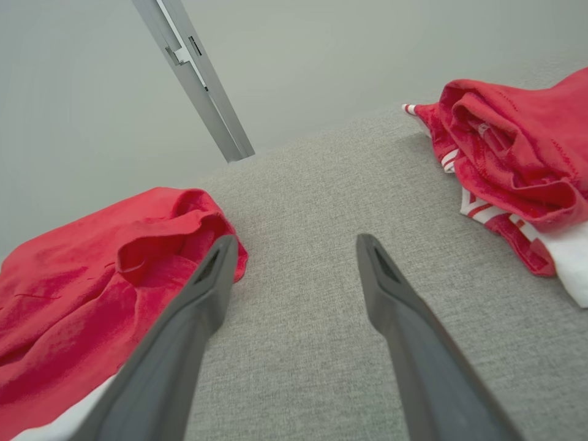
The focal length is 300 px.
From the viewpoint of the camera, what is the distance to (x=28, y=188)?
2.508 feet

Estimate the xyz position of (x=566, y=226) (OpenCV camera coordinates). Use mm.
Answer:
(127, 3, 141)

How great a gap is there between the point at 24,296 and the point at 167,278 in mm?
133

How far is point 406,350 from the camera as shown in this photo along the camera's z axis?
0.070 meters

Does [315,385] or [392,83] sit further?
[392,83]

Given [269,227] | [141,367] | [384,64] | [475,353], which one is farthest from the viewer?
[384,64]

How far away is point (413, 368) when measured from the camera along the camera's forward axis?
0.216 ft

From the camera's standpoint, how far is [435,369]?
0.063 m

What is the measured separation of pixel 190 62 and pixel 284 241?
0.531 metres

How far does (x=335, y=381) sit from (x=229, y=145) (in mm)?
642

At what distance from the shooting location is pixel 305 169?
0.305 m

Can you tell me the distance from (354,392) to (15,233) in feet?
3.687

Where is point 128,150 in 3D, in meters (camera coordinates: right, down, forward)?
(-0.398, -0.168, 0.708)

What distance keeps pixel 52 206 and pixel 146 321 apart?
2.783ft

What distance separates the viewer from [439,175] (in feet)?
0.751

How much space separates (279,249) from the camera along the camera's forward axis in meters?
0.226

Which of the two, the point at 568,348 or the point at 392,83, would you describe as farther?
the point at 392,83

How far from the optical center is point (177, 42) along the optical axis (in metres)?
0.571

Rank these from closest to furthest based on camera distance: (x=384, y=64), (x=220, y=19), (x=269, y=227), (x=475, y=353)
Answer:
(x=475, y=353) → (x=269, y=227) → (x=220, y=19) → (x=384, y=64)

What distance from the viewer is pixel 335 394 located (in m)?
0.144

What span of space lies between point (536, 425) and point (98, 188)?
0.910 metres

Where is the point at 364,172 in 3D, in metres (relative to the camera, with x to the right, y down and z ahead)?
(0.061, -0.042, 0.265)
